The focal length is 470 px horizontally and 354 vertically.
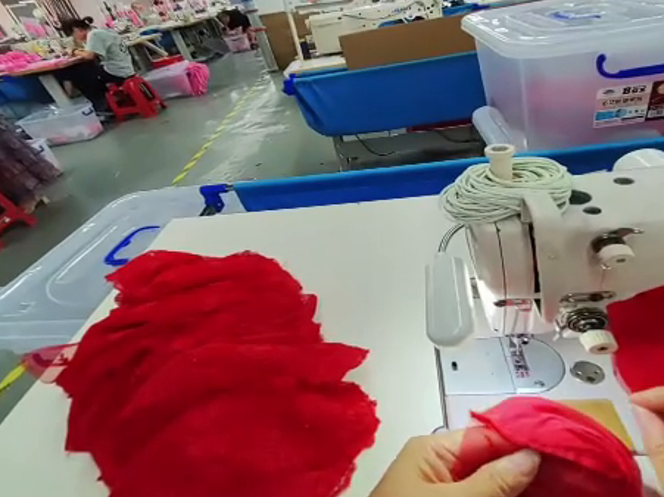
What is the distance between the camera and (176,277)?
1.487ft

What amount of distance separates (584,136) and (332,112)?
1.06m

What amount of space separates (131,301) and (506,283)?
32.5cm

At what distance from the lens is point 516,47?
2.527ft

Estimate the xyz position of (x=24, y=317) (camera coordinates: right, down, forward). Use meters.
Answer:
(-0.518, 0.145, 0.860)

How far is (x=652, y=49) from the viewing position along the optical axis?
664mm

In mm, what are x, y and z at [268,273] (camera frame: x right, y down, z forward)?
(-63, 29, 480)

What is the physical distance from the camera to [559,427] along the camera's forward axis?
281 mm

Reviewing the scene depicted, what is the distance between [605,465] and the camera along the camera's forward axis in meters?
0.27

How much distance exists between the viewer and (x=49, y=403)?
47.0 centimetres

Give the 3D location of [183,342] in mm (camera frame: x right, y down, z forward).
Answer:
(-117, 94, 400)

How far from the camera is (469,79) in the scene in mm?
1749

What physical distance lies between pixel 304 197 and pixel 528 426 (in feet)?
2.08

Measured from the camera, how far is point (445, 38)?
5.255ft

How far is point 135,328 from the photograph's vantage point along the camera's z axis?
41.8 centimetres
